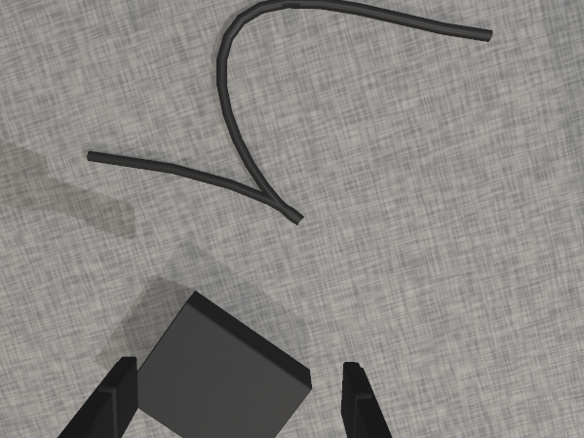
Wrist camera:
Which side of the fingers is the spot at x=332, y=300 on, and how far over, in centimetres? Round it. Right: 4 centimetres
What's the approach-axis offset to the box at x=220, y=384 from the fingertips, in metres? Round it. 0.09 metres
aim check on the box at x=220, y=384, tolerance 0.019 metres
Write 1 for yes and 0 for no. 0
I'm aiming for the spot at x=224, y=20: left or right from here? Left
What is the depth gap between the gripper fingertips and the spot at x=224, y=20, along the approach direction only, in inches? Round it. 5 inches
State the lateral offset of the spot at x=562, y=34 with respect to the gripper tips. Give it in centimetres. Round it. Right: 16 centimetres
